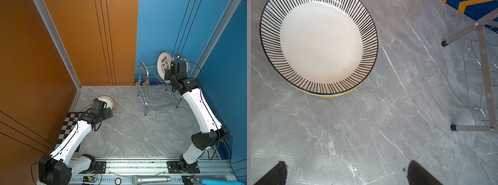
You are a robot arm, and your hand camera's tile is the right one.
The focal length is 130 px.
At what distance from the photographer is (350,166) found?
9.61 inches

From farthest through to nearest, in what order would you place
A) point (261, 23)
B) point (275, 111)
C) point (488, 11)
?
point (488, 11), point (275, 111), point (261, 23)

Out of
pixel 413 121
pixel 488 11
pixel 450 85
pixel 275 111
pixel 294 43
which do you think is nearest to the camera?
pixel 275 111

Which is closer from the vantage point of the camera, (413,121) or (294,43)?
(294,43)

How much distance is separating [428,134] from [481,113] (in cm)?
21.1

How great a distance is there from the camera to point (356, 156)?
0.253 meters

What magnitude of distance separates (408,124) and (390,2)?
0.311 meters

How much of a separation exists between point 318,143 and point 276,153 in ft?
0.241

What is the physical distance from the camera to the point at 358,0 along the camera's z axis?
0.835 feet

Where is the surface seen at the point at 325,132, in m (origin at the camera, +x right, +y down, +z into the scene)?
(-0.099, 0.075, 0.233)

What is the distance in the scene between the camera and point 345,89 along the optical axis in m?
0.212

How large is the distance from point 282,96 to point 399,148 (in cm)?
27.3

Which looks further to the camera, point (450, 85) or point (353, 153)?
point (450, 85)

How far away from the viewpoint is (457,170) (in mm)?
369

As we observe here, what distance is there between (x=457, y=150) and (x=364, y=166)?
266 millimetres

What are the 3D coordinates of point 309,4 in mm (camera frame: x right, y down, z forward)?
(-128, -164, 233)

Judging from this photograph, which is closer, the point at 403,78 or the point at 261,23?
the point at 261,23

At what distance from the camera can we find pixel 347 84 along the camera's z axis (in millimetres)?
226

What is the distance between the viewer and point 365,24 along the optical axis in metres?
0.264

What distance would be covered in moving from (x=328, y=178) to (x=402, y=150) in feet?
0.571

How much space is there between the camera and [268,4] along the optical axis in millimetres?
174

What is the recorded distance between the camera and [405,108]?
0.330 metres

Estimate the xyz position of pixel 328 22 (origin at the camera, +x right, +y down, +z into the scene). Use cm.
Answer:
(-10.1, -14.2, 26.0)
